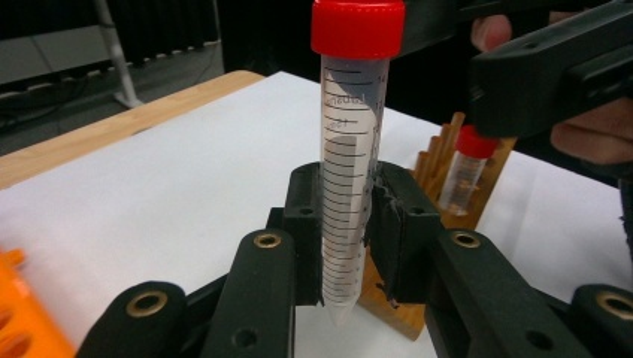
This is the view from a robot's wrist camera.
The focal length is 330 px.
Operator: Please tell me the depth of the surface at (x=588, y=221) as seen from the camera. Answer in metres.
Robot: 0.326 m
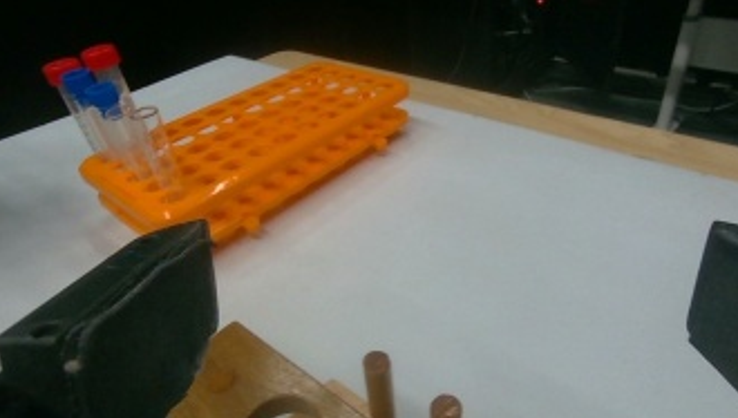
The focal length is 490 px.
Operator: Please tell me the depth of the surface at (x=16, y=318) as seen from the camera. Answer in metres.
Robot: 0.308 m
